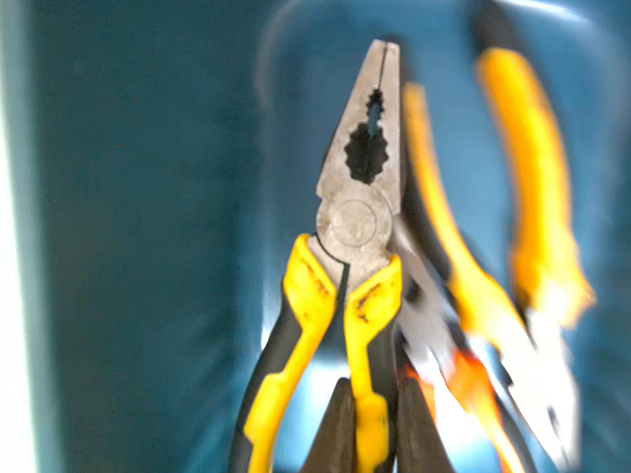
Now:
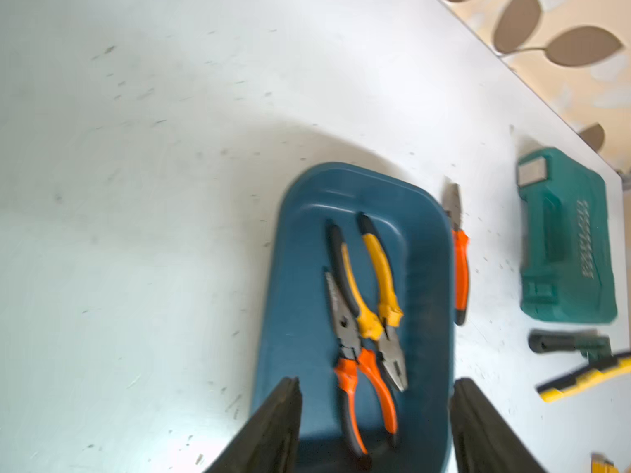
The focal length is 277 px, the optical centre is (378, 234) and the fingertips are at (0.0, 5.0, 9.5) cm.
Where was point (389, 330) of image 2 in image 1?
[537, 325]
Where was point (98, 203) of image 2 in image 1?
out of view
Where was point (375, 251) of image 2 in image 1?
[515, 106]
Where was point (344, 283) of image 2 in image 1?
[409, 189]
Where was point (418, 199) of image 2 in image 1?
out of view
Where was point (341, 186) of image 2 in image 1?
out of view
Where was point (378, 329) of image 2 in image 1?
[503, 321]
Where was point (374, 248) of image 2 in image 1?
[514, 96]
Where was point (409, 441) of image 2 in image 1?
out of view
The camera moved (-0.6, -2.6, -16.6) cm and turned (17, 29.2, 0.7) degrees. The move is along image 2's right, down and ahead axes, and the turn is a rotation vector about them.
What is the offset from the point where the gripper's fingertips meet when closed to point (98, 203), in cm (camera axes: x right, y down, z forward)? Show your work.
Match in image 1: out of view, so can't triangulate
Depth by eye ~ 18.8 cm
Right of the camera = (x - centre x) * depth / focal length = (98 - 378) * 18.8 / 277 = -19.0 cm
Down from the camera = (y - centre y) * depth / focal length = (203 - 234) * 18.8 / 277 = -2.1 cm
From the fingertips = (right, down, depth) - fingertips = (-19.0, -2.1, 18.8) - (0.0, 5.0, 9.5) = (-19.0, -7.1, 9.3) cm
Is that point where the fingertips would close? no
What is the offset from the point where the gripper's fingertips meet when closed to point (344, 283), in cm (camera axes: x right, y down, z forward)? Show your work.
Match in image 1: (409, 189)
Lens distortion: small
With the camera's turn undone = (409, 189) rotated by (-17, -29.2, -0.7) degrees = (260, 274)
Shift in x = 260 - 344 = -84 px
Pixels from centre = 260 - 378 = -118 px
Depth = (focal length * move right - pixels from centre * move ahead) / shift = (277 * (-0.6) - (-118) * (-16.6)) / (-84) = (-166.2 - 1958.8) / (-84) = -2125 / (-84) = 25.3 cm
Right of the camera ~ -3.1 cm
Down from the camera ~ 4.2 cm
From the fingertips = (right, down, depth) - fingertips = (-3.1, 4.2, 25.3) - (0.0, 5.0, 9.5) = (-3.1, -0.8, 15.8) cm
Is that point where the fingertips would close? no
